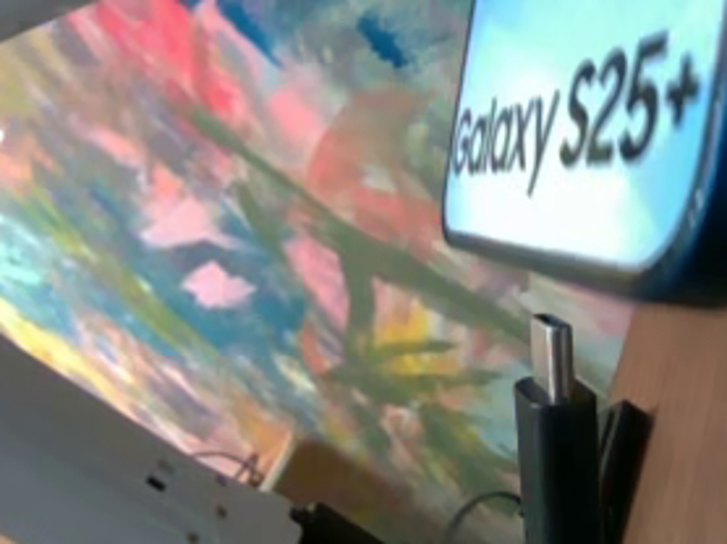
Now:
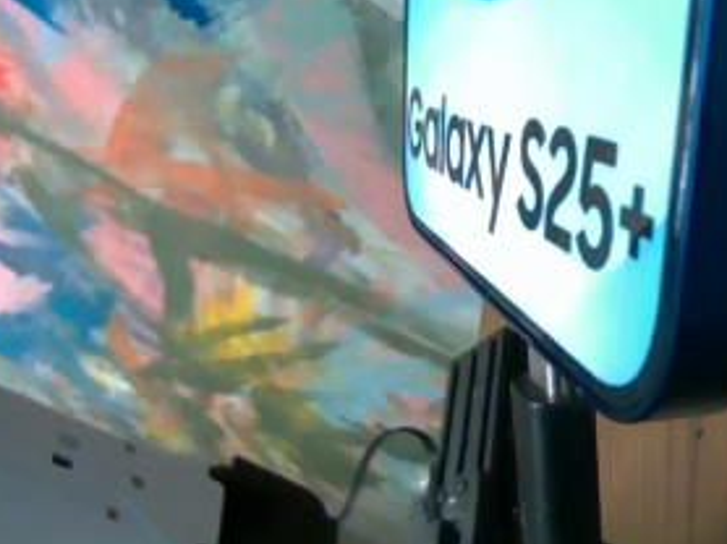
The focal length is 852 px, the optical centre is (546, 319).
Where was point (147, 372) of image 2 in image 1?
[329, 376]
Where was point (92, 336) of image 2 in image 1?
[286, 337]
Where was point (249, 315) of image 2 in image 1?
[422, 336]
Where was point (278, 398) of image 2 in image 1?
[443, 417]
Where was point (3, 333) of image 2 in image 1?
[213, 325]
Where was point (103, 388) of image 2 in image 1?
[291, 385]
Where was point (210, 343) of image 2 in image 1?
[386, 358]
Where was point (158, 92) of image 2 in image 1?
[355, 125]
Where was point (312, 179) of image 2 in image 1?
hidden
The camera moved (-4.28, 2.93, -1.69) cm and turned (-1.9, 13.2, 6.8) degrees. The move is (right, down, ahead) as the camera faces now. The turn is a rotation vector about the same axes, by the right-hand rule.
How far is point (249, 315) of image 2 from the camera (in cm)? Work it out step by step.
Match in image 1: (422, 336)
Lens distortion: small
With the camera's turn undone = (422, 336) rotated by (1.9, -13.2, -6.8) degrees = (213, 336)
Shift in x = 213 − 249 = -36 px
Pixels from centre = 213 − 546 = -333 px
Depth = (focal length × move right − pixels from centre × move ahead) ÷ shift = (852 × (-4.28) − (-333) × (-1.69)) ÷ (-36) = (-3646.56 − 562.77) ÷ (-36) = -4209.33 ÷ (-36) = 116.9 cm
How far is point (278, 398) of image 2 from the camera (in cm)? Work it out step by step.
Match in image 1: (443, 417)
Lens distortion: small
With the camera's turn undone = (443, 417) rotated by (1.9, -13.2, -6.8) degrees = (247, 417)
Shift in x = 247 − 278 = -31 px
Pixels from centre = 247 − 546 = -299 px
Depth = (focal length × move right − pixels from centre × move ahead) ÷ shift = (852 × (-4.28) − (-299) × (-1.69)) ÷ (-31) = (-3646.56 − 505.31) ÷ (-31) = -4151.87 ÷ (-31) = 133.9 cm
